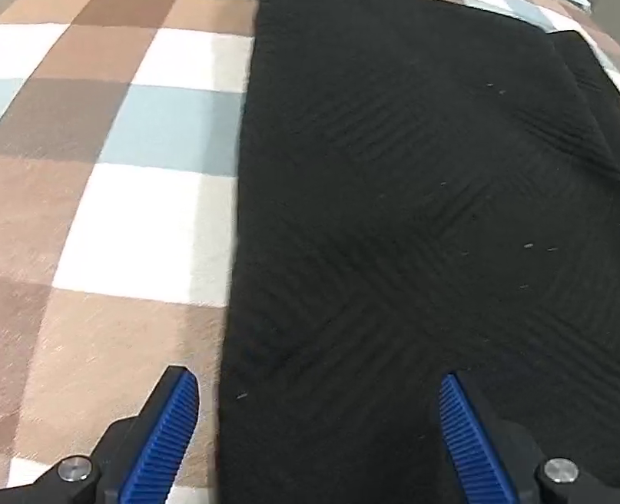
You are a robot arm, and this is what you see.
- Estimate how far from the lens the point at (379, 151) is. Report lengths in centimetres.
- Roughly 20.9 cm.
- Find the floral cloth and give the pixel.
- I can't answer that: there isn't a floral cloth in the photo.
